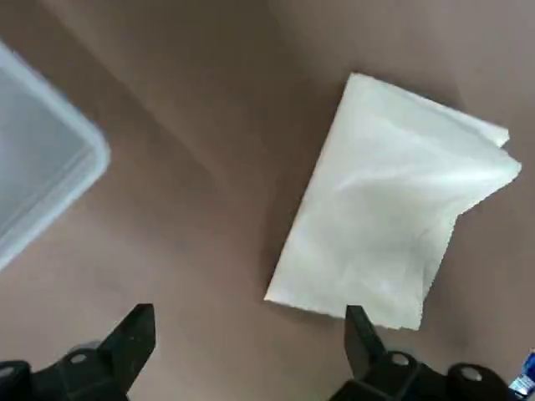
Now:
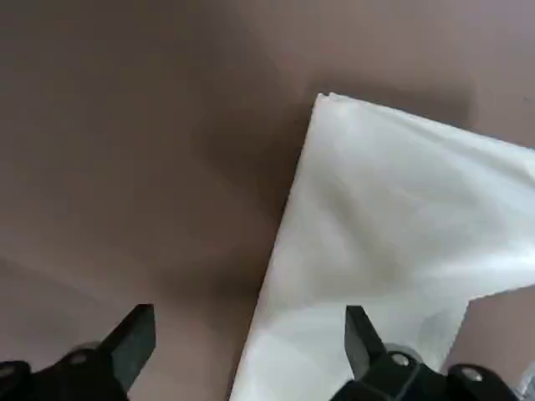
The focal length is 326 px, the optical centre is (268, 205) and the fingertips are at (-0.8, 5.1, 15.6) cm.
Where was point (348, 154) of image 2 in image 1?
[370, 111]
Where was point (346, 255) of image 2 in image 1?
[368, 169]
